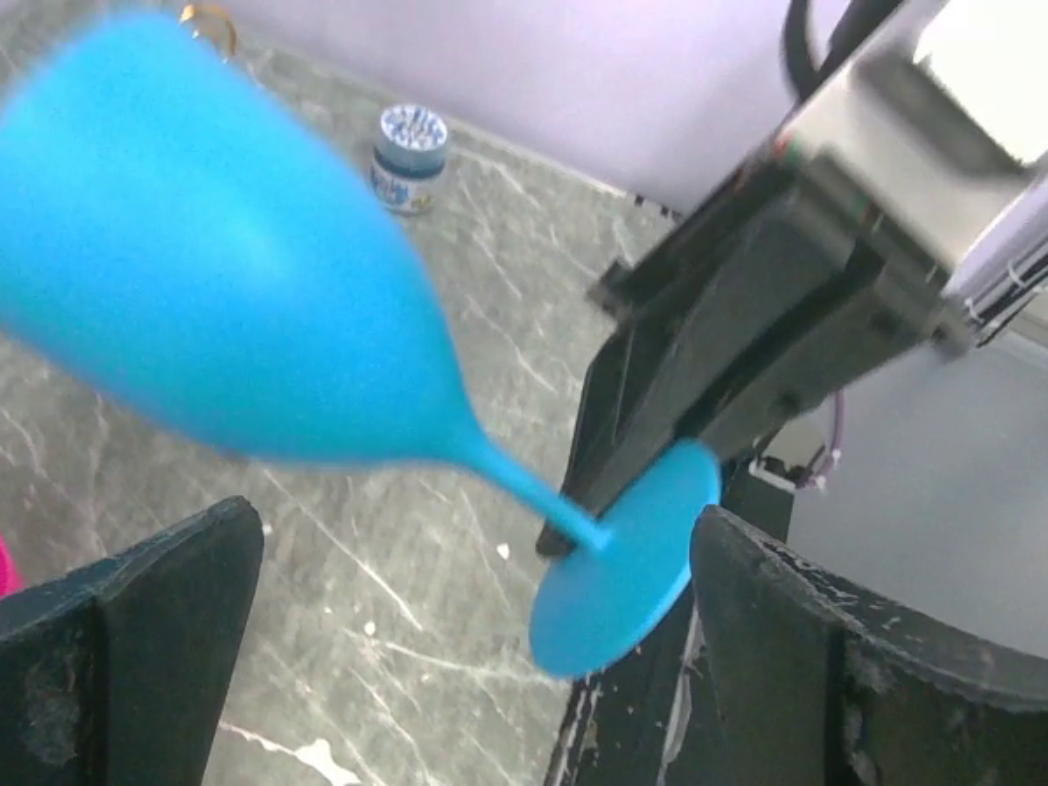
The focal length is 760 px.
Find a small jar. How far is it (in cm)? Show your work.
Position in the image: (410, 149)
Edge pixels: (374, 154), (445, 166)
Size in the image = sqrt((445 - 374)^2 + (166 - 154)^2) = 72 px
Actual size ≈ 6.2 cm
Distance from the camera = focal length * actual size / size in the image = 760 * 6.2 / 72 = 65.4 cm
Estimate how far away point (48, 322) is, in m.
0.148
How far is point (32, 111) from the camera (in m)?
0.135
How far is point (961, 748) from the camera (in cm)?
6.1
